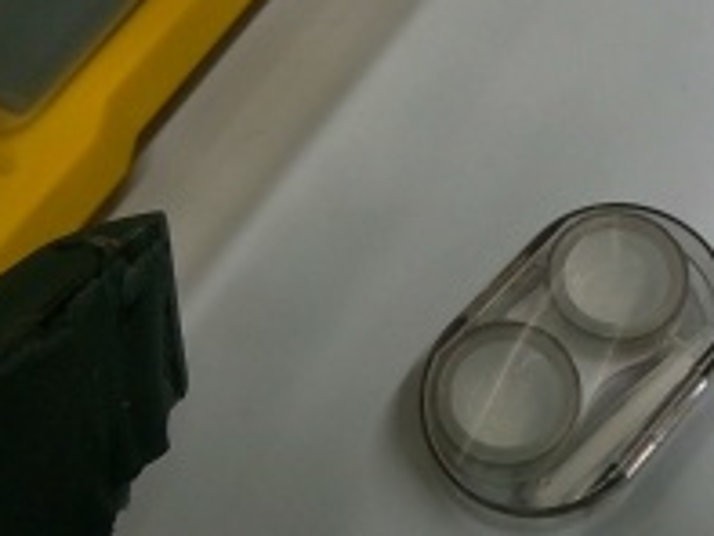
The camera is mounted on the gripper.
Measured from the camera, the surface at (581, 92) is 18 centimetres away.
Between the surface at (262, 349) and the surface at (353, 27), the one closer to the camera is the surface at (262, 349).
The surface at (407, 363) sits 16 centimetres from the camera.
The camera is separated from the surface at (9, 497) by 7 centimetres.
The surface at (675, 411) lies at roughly 14 centimetres from the camera.
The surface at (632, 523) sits 14 centimetres from the camera.
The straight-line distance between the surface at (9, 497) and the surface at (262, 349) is 10 centimetres.
